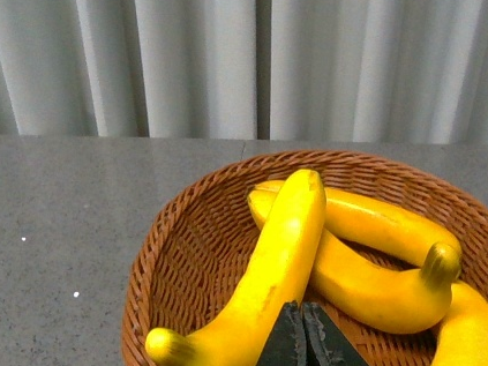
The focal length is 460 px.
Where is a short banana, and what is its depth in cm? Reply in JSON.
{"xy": [370, 222], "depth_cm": 38.0}
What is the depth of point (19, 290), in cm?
37.3
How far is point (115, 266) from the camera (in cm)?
39.9
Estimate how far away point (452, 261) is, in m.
0.246
